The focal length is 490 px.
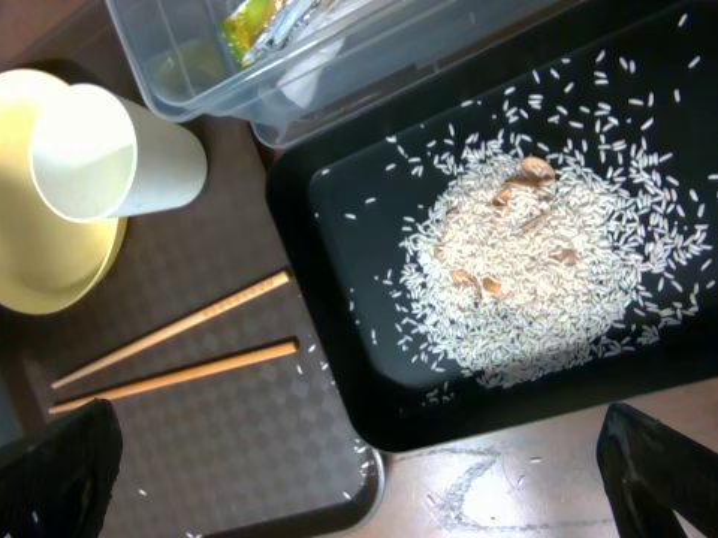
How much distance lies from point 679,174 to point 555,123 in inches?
2.69

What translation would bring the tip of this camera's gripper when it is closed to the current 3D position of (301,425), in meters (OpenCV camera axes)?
(-0.039, 0.074, 0.241)

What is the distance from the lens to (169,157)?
0.290 metres

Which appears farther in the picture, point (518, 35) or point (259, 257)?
point (259, 257)

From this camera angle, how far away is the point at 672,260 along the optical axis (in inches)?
10.19

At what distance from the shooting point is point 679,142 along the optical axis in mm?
252

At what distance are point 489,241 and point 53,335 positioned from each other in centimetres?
35.7

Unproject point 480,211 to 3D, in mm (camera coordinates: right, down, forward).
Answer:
(71, -34, 285)

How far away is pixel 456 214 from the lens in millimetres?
289

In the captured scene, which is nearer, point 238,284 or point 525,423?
point 525,423

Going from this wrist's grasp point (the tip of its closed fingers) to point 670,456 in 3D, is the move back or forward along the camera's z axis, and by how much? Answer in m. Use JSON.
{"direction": "back", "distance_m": 0.020}

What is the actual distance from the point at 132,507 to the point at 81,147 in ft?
0.943

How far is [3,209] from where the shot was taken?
393mm

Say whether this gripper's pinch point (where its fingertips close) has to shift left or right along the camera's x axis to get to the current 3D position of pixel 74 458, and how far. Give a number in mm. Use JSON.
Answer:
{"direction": "left", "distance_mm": 47}

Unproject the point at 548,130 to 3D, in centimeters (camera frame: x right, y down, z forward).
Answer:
(10.5, -7.7, 27.0)

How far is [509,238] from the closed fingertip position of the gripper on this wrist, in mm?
213

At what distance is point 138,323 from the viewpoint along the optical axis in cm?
37.0

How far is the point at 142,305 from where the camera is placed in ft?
1.204

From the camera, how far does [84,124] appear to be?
0.280 metres

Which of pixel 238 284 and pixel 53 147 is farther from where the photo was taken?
pixel 238 284

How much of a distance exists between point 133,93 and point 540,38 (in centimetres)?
27.6

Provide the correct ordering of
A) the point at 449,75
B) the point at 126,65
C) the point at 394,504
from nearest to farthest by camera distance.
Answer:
the point at 449,75 → the point at 394,504 → the point at 126,65

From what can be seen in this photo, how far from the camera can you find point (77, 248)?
1.232 ft

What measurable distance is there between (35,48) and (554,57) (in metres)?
0.381

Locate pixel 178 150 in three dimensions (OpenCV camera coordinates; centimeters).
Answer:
(-11.3, -7.5, 30.2)

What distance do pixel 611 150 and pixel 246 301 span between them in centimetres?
24.4

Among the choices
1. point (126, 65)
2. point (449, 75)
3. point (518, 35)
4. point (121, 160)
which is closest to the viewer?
point (518, 35)
